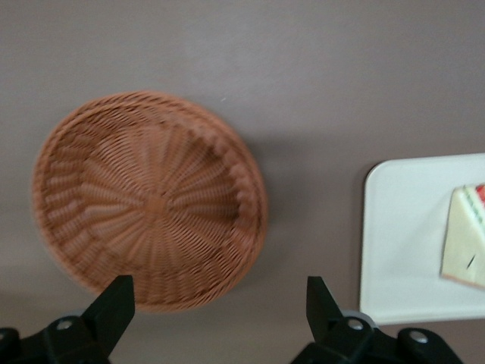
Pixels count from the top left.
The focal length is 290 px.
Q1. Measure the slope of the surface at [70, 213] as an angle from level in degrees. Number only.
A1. 54

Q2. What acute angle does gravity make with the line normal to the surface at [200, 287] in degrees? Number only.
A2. 55

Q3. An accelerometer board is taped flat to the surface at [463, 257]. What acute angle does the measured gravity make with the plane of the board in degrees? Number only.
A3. 64

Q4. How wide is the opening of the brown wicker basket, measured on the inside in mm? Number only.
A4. 273

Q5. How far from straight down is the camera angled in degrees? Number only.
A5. 15

